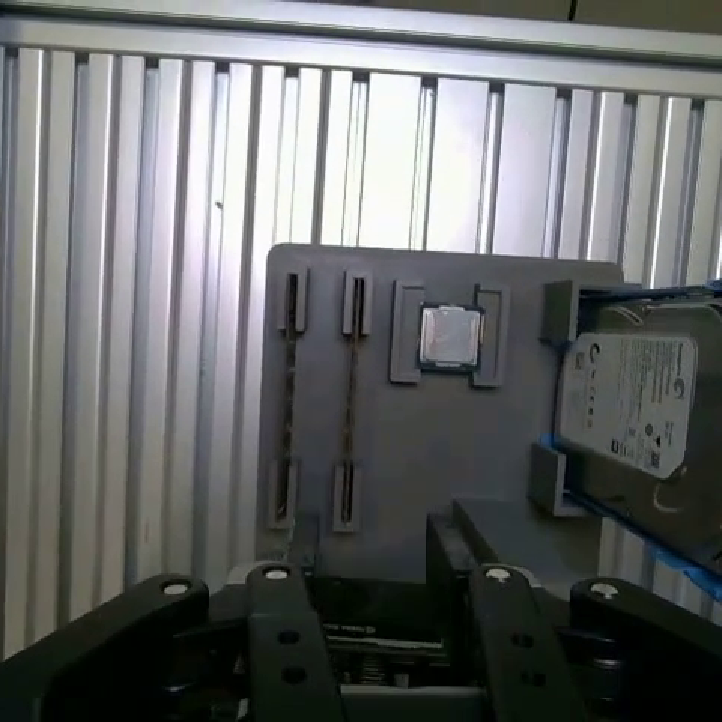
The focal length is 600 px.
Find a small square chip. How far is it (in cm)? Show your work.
Position in the image: (452, 330)
Edges: (449, 369), (452, 306)
Size in the image = sqrt((452 - 449)**2 + (369 - 306)**2) = 63 px
Actual size ~ 3.5 cm
Depth = focal length * actual size / size in the image = 600 * 3.5 / 63 = 33.3 cm
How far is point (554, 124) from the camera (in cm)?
34.1
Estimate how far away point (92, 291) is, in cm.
34.5
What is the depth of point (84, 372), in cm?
34.9
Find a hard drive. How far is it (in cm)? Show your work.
Position in the image: (676, 444)
Edges: (672, 550), (678, 298)
Size in the image = sqrt((678 - 672)**2 + (550 - 298)**2) = 252 px
Actual size ~ 10.1 cm
Depth = focal length * actual size / size in the image = 600 * 10.1 / 252 = 24.0 cm
